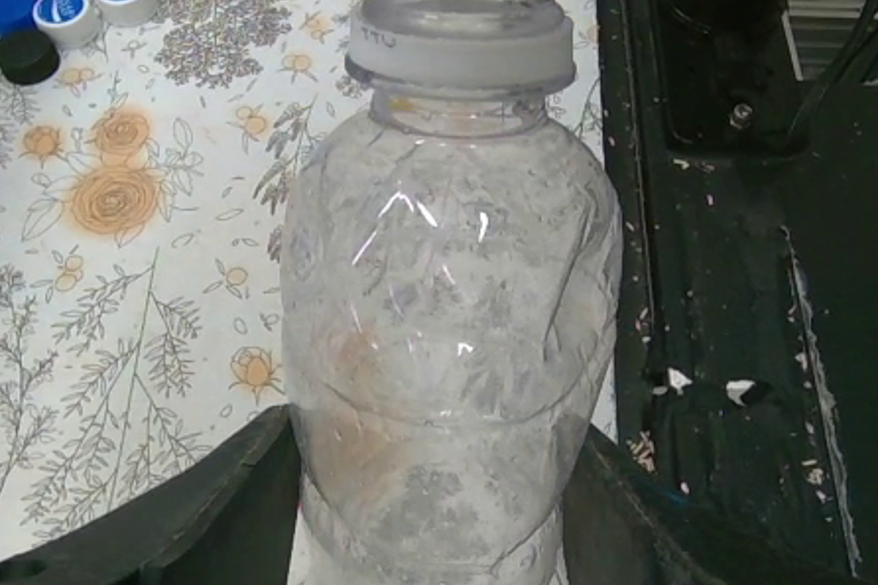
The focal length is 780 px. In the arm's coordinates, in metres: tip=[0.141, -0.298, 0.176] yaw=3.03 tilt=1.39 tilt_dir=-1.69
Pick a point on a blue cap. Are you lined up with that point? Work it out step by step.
Blue cap: at (8, 6)
Spot straight below the gripper: (430, 431)
Offset right in the picture ≈ -0.229 m
Offset up in the picture ≈ 0.298 m
Picture right, in the arm's axes = (cos(yaw), sin(yaw)) = (cos(3.03), sin(3.03)) = (-0.994, 0.111)
Picture up, in the arm's axes = (-sin(yaw), cos(yaw)) = (-0.111, -0.994)
Move = offset right × picture right + offset up × picture up = -0.229 × (-0.994, 0.111) + 0.298 × (-0.111, -0.994) = (0.195, -0.322) m
Target = tip + move = (0.141, -0.298) + (0.195, -0.322) = (0.336, -0.620) m
Distance to move = √(0.195² + (-0.322)²) = 0.376 m
Lined up (within 0.02 m)? 0.376 ≥ 0.02, so no
